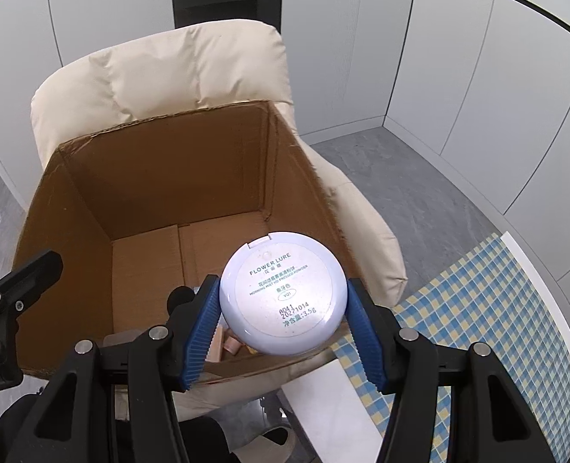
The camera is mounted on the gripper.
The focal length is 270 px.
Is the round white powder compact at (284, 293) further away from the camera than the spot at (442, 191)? nope
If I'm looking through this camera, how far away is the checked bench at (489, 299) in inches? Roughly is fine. 13
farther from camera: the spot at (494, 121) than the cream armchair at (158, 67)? yep
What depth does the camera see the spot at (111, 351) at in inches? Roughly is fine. 3
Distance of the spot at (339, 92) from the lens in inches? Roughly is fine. 44
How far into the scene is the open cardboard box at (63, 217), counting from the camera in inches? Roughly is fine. 10
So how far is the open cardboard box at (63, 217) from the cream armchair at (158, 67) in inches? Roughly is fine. 12
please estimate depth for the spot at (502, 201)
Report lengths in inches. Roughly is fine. 37
